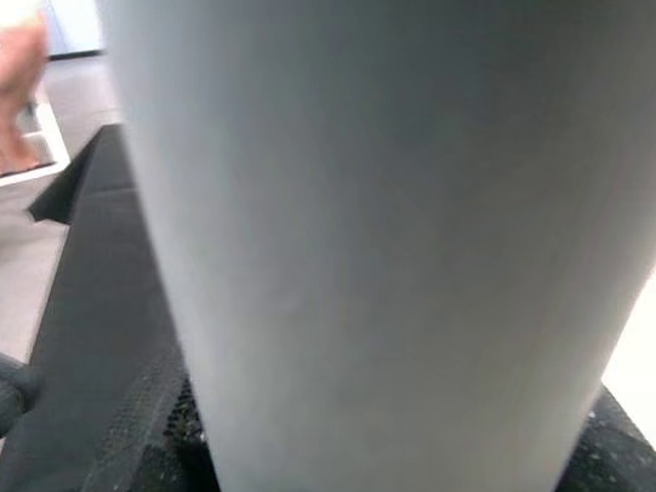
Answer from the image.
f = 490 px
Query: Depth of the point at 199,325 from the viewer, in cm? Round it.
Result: 6 centimeters.
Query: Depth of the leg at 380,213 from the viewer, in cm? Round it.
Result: 4 centimeters.
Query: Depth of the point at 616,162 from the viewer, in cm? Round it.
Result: 4 centimeters.
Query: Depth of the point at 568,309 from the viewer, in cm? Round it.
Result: 5 centimeters.
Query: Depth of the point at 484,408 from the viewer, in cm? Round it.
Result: 6 centimeters.
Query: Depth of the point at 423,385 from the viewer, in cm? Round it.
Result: 5 centimeters.
